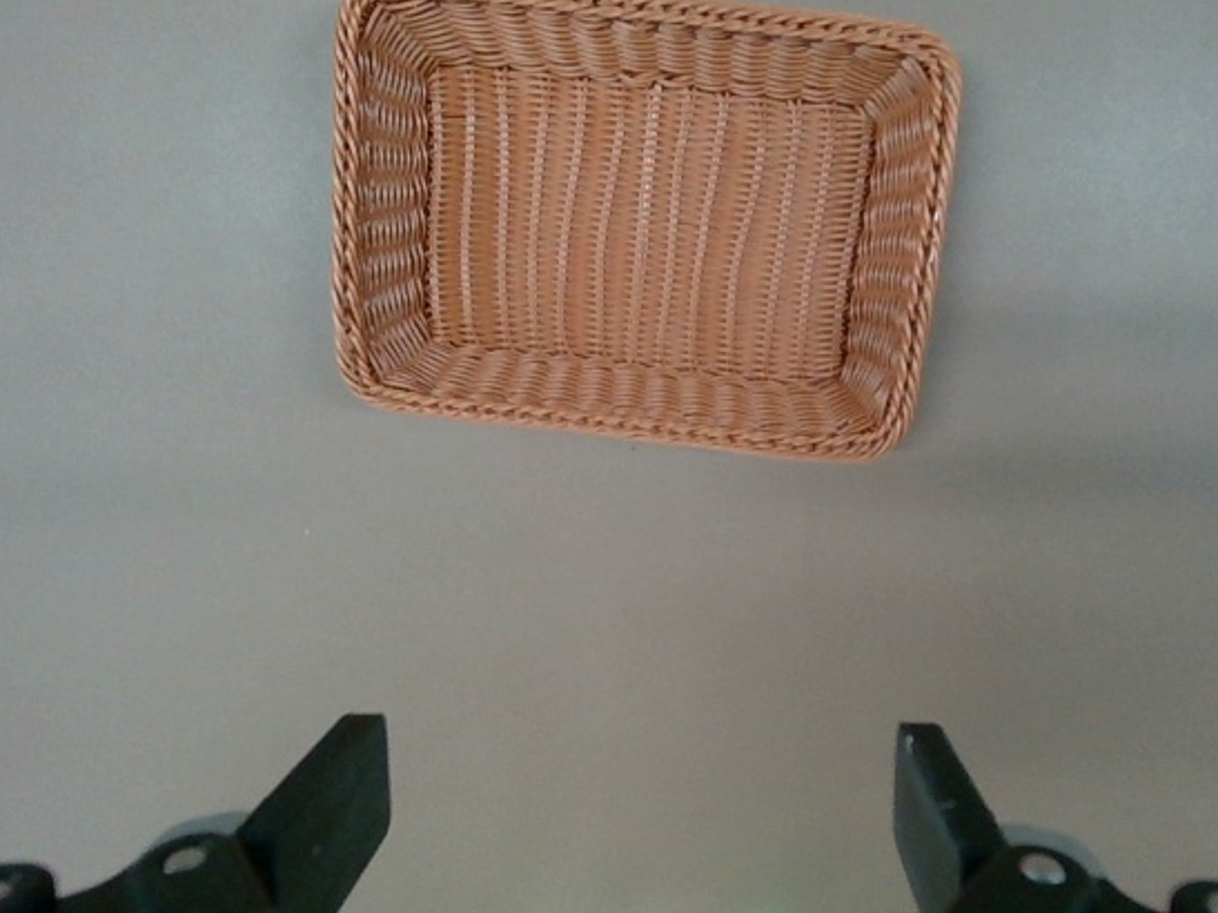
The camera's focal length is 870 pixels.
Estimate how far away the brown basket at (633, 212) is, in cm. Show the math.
Physical span ≈ 34.1 cm
Edge pixels: (338, 179), (937, 249)
Span in pixels = √((937 − 338)² + (249 − 179)²) = 603 px
Distance from the camera = focal length × physical span ÷ span in pixels = 870 × 34.1 ÷ 603 = 49.2 cm
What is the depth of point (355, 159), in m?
0.48
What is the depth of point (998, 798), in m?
0.64
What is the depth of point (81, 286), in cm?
56.1
